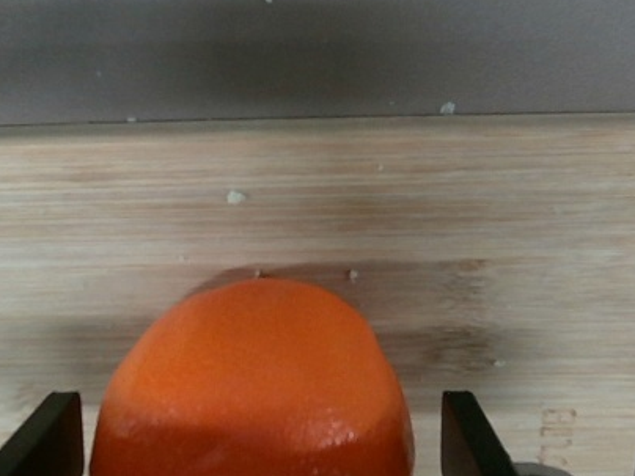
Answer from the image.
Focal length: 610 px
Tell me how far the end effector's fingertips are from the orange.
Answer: Estimated at 2.0 in.
